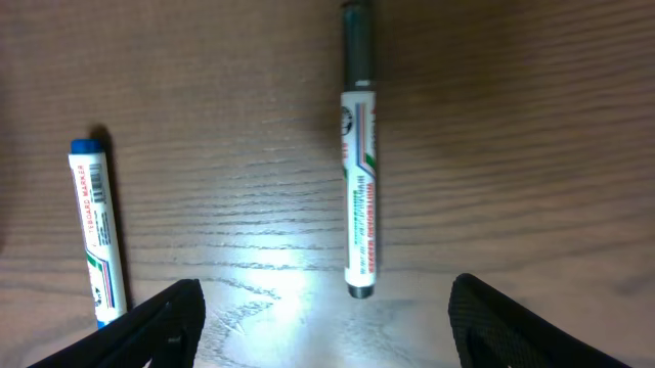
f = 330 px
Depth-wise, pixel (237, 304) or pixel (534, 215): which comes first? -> Pixel (534, 215).
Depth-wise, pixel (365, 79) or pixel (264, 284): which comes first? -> Pixel (365, 79).
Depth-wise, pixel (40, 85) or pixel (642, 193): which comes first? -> Pixel (642, 193).
